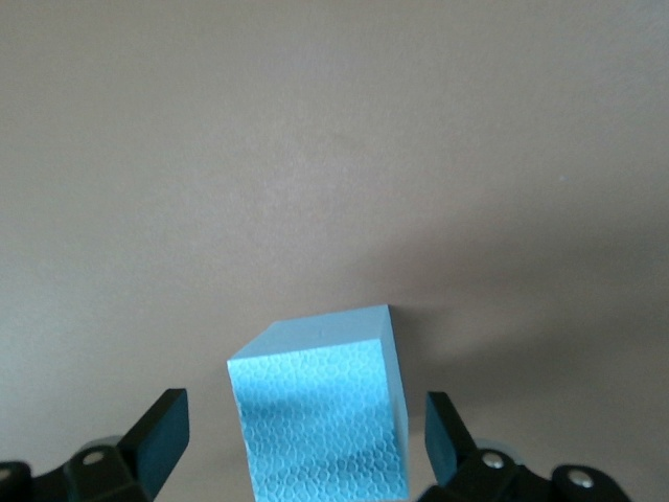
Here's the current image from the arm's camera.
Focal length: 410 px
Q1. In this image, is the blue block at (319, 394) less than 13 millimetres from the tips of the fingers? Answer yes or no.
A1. No.

